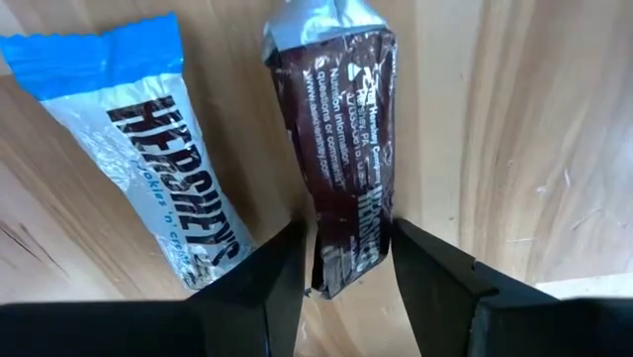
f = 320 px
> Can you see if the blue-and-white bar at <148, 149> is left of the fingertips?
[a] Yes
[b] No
a
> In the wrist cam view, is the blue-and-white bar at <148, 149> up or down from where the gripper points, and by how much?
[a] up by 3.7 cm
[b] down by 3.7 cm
a
